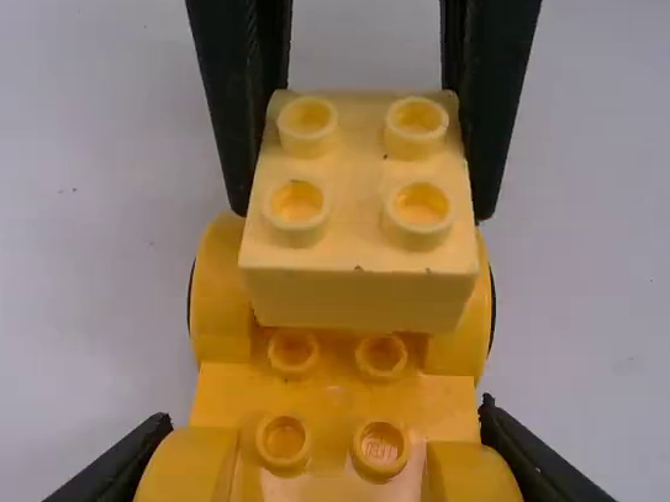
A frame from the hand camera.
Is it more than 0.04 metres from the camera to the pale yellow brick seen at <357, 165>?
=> yes
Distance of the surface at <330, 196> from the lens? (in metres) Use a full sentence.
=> The surface at <330, 196> lies at roughly 0.067 metres from the camera.
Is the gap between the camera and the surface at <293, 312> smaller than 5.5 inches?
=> yes
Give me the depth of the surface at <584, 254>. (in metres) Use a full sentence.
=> Seen from the camera, the surface at <584, 254> lies at a depth of 0.132 metres.
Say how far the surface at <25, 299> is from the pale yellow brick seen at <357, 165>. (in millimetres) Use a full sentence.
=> The estimated distance from the pale yellow brick seen at <357, 165> to the surface at <25, 299> is 97 millimetres.
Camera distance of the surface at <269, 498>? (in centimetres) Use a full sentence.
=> The depth of the surface at <269, 498> is 7.6 centimetres.
